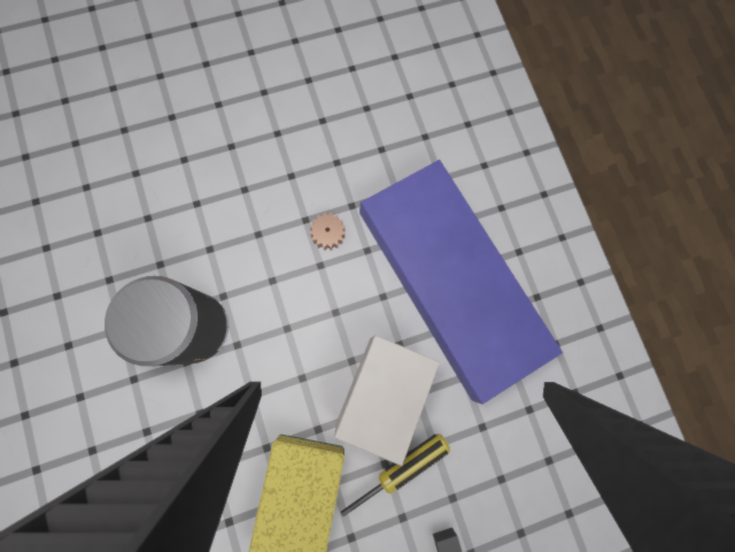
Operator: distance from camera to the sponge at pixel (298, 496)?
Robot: 40.4 centimetres
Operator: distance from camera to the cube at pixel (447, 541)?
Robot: 42.1 centimetres
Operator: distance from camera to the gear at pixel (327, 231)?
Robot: 48.9 centimetres
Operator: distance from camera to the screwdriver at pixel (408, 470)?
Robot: 42.9 centimetres
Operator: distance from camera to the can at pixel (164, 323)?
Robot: 35.6 centimetres
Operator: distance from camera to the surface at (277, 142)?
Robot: 50.5 centimetres
